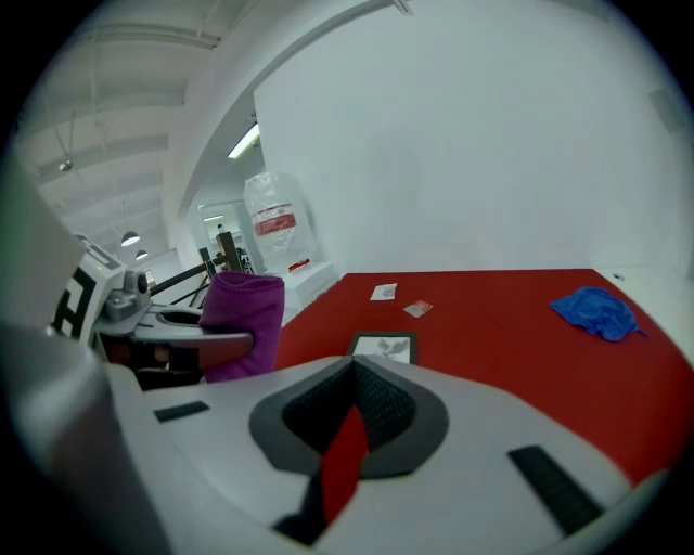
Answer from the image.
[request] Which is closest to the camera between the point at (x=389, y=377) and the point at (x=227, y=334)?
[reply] point at (x=389, y=377)
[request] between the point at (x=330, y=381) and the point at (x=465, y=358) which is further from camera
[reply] point at (x=465, y=358)
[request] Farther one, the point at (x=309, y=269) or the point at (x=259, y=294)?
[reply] point at (x=309, y=269)
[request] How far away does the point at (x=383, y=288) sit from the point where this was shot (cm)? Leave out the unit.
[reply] 63
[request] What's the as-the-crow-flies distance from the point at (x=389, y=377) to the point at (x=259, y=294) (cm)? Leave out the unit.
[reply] 14
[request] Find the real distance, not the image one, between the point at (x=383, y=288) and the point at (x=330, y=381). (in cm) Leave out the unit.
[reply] 57
